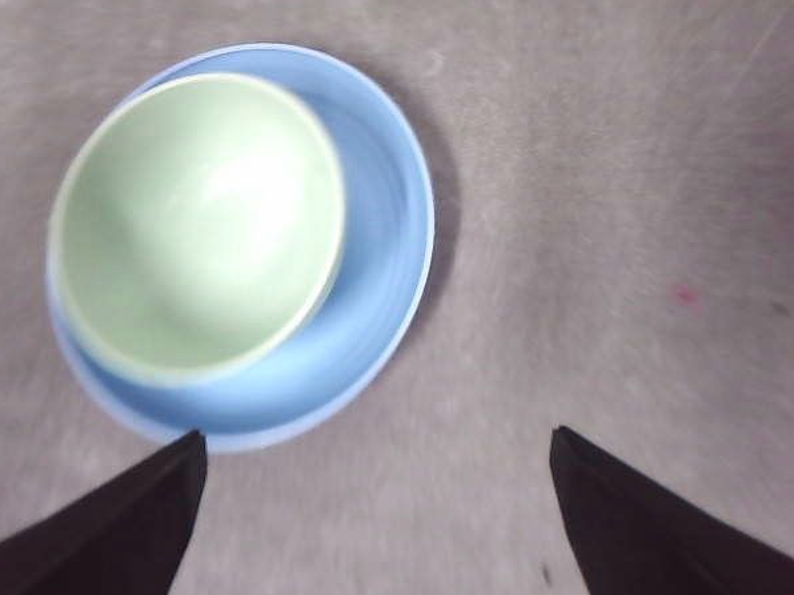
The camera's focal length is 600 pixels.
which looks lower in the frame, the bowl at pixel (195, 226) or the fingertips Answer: the fingertips
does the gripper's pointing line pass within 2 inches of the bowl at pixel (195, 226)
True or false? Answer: false
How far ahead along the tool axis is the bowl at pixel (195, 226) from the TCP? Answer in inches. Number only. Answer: 8.3
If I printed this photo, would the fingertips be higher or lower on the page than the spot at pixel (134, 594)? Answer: higher
